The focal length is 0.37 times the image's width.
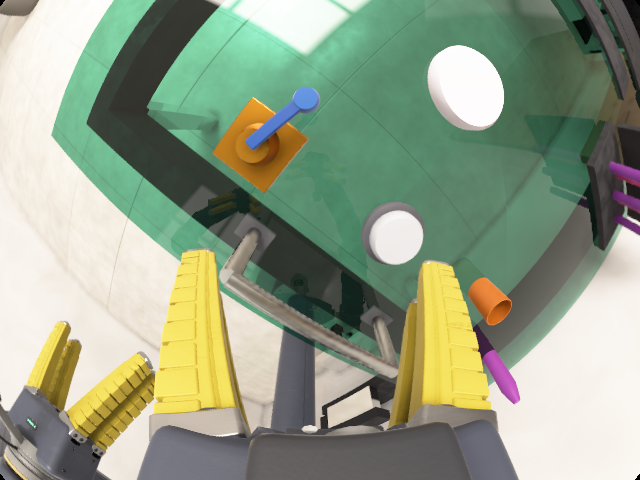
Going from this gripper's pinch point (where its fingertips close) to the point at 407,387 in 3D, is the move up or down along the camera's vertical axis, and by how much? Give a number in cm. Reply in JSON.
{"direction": "down", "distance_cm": 3.7}

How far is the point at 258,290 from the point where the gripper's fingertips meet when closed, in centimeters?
14.5

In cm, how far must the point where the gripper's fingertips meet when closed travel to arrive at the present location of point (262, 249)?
27.1

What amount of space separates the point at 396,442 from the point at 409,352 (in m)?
0.094

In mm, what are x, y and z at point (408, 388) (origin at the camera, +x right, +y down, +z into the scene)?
(39, 65, 86)

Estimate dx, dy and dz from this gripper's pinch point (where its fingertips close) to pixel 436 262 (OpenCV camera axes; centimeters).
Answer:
(7.2, -1.4, -1.0)

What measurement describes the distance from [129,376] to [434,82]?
1.660ft

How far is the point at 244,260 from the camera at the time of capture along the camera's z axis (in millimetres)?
291

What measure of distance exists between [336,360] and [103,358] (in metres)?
1.858

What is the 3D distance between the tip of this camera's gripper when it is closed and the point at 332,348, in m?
0.193

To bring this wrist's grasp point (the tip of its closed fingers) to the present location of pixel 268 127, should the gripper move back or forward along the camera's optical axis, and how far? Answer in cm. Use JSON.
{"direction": "forward", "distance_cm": 7.9}

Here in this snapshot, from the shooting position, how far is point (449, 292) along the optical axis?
103 millimetres

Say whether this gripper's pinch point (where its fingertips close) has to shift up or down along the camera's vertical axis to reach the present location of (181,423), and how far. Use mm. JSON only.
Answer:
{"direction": "down", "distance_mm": 16}

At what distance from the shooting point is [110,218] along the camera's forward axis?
3.786 ft

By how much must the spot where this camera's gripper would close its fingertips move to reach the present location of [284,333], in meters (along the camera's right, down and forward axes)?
(-0.155, 0.382, 0.841)

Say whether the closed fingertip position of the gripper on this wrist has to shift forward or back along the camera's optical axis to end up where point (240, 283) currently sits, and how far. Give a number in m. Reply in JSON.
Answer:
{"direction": "forward", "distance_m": 0.113}

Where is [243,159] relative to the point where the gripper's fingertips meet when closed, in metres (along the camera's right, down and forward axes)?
(-0.086, -0.120, 0.108)

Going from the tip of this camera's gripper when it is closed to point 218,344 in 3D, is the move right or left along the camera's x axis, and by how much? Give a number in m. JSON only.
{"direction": "left", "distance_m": 0.033}

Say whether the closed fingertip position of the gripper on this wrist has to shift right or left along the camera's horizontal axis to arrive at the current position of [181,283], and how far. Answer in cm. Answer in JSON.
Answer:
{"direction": "left", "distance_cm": 6.1}

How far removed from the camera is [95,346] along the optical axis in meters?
1.166
